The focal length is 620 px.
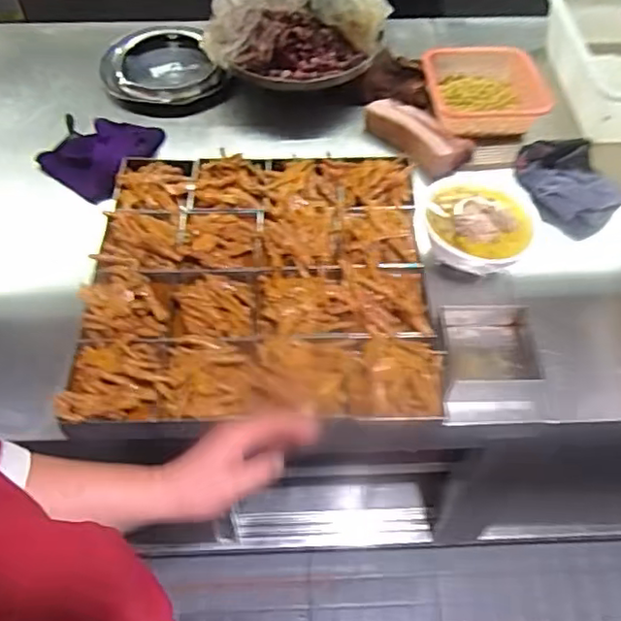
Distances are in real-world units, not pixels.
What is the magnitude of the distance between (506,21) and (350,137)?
0.573 metres

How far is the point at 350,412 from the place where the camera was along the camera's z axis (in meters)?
0.796

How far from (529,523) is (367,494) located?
354mm

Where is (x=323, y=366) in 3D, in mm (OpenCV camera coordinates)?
(17, 73, 815)

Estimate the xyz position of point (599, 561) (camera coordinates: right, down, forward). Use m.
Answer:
(0.683, 0.594, 1.467)

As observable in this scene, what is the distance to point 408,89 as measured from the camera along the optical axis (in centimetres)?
122.9

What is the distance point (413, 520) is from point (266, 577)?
0.408 meters

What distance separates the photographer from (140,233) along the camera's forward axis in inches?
37.43

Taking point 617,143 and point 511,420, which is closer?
point 511,420

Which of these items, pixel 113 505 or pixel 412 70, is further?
pixel 412 70

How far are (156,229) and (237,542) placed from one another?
75.2 centimetres

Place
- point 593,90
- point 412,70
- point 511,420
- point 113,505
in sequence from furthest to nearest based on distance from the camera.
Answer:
point 412,70
point 593,90
point 511,420
point 113,505

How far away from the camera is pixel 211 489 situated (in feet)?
1.810

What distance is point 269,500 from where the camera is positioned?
1397mm

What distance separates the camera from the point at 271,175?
1034mm

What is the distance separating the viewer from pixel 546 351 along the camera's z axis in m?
0.916

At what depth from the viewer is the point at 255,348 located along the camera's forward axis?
84.0 centimetres

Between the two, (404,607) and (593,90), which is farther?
(404,607)

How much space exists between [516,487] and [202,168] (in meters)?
0.934

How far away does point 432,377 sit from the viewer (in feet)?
2.653

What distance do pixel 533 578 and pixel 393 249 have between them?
3.252 feet

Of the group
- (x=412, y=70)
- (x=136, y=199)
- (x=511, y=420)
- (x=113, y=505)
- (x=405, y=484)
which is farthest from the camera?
(x=405, y=484)

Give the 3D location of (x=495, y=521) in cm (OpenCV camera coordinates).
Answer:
(40.2, 45.9, 134.7)
